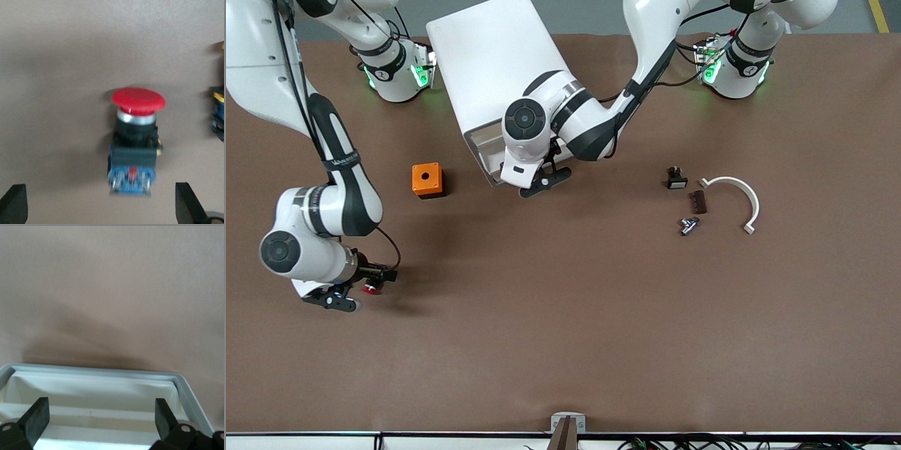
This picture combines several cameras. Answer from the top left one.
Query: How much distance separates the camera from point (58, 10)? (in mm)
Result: Around 176 mm.
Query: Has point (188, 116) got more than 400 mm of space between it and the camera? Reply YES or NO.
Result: NO
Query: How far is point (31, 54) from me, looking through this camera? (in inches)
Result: Its depth is about 7.3 in.
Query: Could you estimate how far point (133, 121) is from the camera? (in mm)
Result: About 178 mm.
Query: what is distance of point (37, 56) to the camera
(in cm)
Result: Approximately 18.6 cm.
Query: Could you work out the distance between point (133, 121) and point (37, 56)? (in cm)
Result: ~8.6 cm
